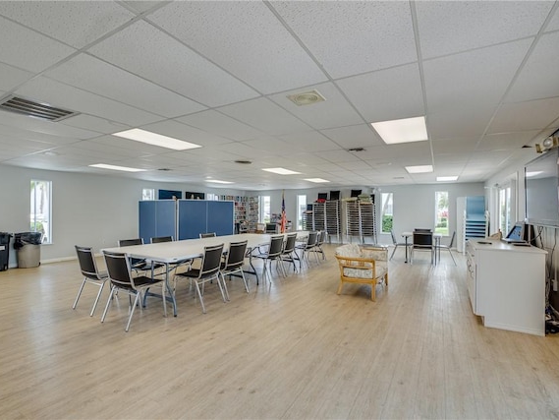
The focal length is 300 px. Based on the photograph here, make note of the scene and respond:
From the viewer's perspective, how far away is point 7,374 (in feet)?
7.83

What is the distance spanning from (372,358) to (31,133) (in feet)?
16.2

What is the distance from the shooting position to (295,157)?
560 cm

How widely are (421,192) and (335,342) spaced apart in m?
9.45

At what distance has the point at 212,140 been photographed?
4.24 metres

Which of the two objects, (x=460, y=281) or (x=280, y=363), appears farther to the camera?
(x=460, y=281)

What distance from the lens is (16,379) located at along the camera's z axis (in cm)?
232

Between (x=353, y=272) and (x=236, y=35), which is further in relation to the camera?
(x=353, y=272)

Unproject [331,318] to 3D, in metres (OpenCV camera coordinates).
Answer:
(0.66, 1.38, 3.81)

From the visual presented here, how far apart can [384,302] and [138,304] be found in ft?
12.0

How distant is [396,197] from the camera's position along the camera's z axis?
11505mm

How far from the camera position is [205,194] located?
42.7 feet

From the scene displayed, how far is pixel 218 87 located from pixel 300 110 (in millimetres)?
923

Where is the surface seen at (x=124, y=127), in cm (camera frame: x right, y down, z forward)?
(-193, -102, 360)

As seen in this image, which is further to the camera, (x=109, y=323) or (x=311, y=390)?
(x=109, y=323)

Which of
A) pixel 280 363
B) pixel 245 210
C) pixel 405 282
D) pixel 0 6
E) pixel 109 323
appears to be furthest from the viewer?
pixel 245 210

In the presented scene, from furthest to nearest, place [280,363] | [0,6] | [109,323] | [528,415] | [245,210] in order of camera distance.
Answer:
[245,210], [109,323], [280,363], [528,415], [0,6]

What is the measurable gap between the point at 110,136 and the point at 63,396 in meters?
3.15

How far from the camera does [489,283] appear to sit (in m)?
3.61

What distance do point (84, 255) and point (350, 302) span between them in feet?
12.4

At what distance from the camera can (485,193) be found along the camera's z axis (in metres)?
9.90

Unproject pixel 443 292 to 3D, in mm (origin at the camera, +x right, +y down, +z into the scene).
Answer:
(2754, 1389, 5070)

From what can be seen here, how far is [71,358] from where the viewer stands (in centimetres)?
267
